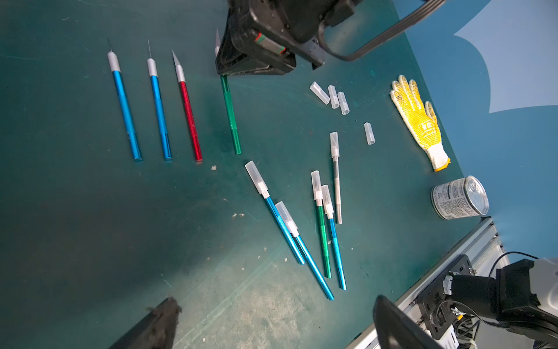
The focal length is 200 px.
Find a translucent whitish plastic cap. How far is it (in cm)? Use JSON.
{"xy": [250, 166], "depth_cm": 24.7}
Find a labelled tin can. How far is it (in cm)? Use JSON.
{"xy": [460, 199], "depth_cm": 37.2}
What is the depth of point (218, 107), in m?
0.25
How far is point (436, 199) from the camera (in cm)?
40.4
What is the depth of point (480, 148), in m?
0.48
